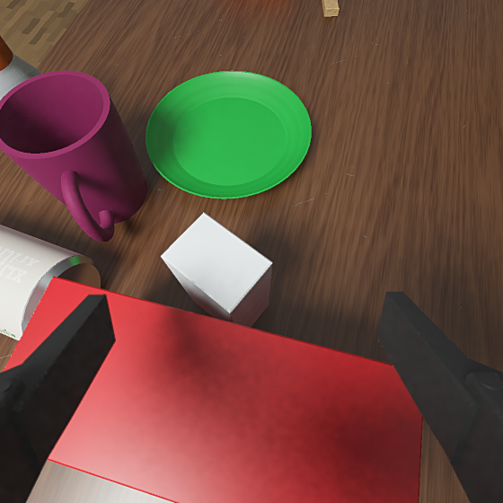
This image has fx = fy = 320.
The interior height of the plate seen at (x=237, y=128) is 1.3 cm.
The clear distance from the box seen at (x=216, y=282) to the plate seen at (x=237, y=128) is 5.6 cm.
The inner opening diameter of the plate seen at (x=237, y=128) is 15.1 cm.
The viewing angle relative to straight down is 23°.
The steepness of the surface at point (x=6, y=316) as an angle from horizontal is 40°.
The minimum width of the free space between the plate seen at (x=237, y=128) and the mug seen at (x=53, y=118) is 1.0 cm.
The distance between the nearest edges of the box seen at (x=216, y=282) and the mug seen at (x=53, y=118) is 6.7 cm.
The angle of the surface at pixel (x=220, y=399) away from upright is 90°.
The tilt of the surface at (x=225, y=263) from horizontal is 0°.
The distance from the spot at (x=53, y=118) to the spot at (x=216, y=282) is 19.6 cm.
